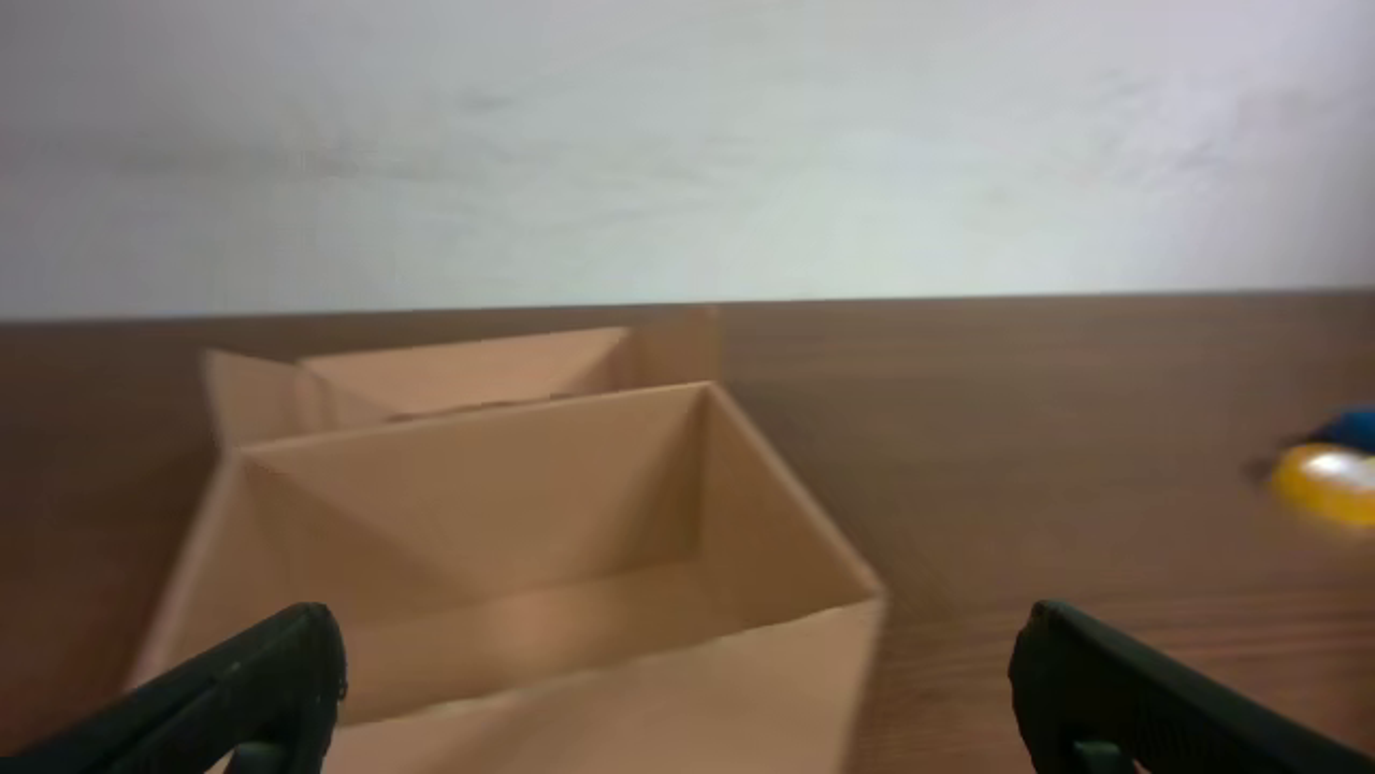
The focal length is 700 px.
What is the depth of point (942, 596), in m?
0.338
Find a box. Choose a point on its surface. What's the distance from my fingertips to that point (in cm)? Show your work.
Where the fingertips would meet: at (682, 636), depth ≈ 9.5 cm
Box: at (594, 583), depth ≈ 33.5 cm
Ahead = object depth − fingertip depth = 33.5 − 9.5 = 24.0 cm
Right of the fingertips ≈ -4.5 cm
Down from the fingertips ≈ 6.0 cm
Distance = √(ahead² + right² + down²) = √(24.0² + (-4.5)² + 6.0²) = 25.1 cm
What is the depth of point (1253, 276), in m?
0.732
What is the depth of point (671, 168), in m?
0.582
